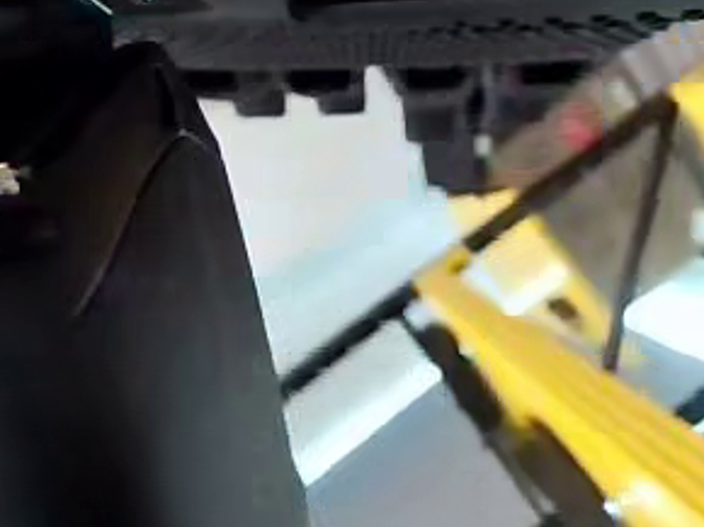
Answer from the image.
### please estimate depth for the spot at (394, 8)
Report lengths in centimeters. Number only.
7.1

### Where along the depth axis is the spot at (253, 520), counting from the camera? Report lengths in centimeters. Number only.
7.8

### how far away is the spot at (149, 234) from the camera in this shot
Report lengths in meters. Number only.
0.061

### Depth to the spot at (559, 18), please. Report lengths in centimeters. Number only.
7.6

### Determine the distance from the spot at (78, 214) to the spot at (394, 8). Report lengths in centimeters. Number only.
3.7

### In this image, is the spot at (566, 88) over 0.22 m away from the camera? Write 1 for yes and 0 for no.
0

